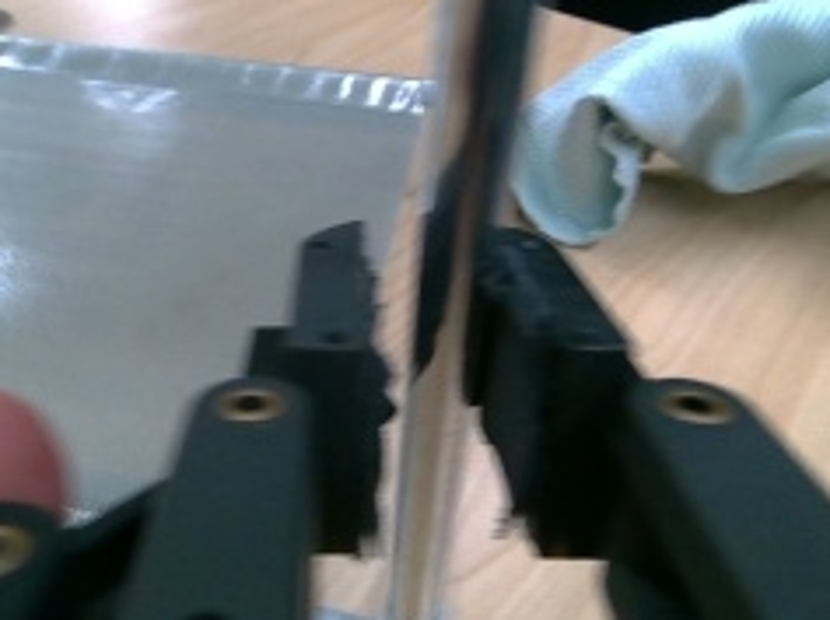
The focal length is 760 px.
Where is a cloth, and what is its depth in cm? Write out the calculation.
Position in the image: (775, 92)
Endpoints: (769, 2), (807, 173)
Size in the image = √((807 - 769)² + (173 - 2)²) = 175 px
True size ≈ 6.5 cm
Distance from the camera = focal length × true size / size in the image = 760 × 6.5 / 175 = 28.2 cm
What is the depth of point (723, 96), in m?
0.275
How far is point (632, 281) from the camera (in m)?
0.259
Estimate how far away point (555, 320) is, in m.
0.080
